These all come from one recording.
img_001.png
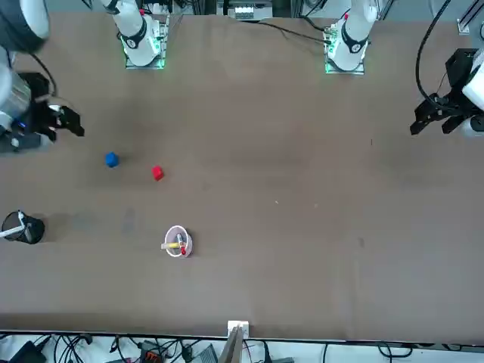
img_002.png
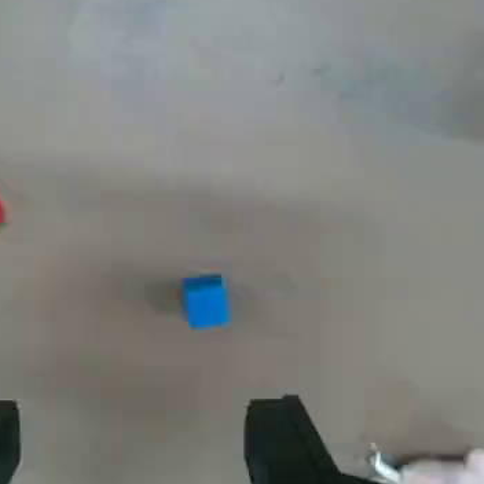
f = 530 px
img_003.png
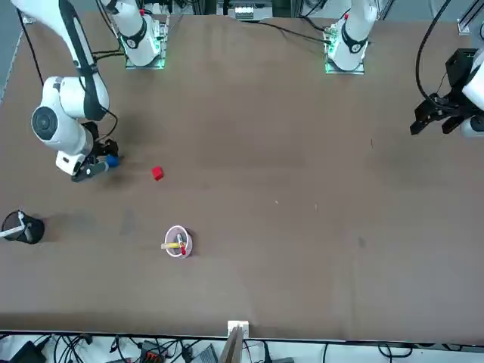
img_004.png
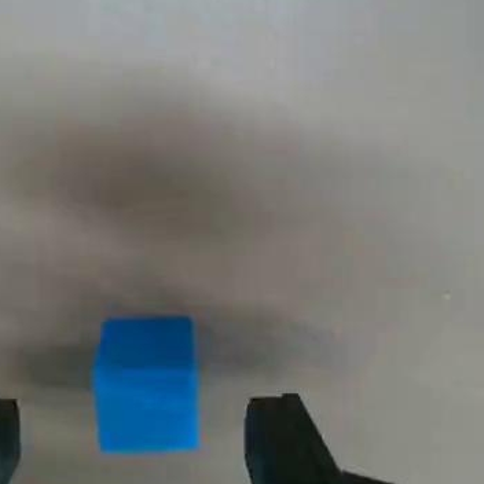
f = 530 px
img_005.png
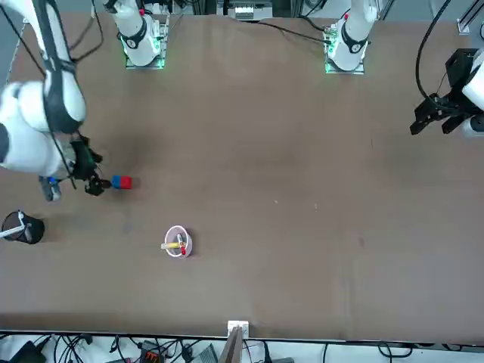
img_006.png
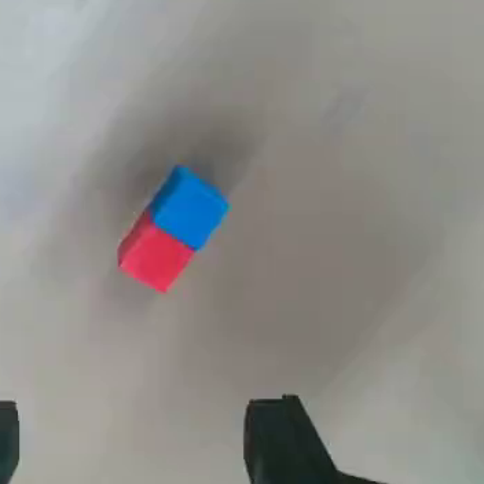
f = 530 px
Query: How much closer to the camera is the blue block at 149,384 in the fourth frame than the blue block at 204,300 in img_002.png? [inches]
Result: 11.4in.
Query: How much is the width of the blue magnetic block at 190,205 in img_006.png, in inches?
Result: 1.7in.
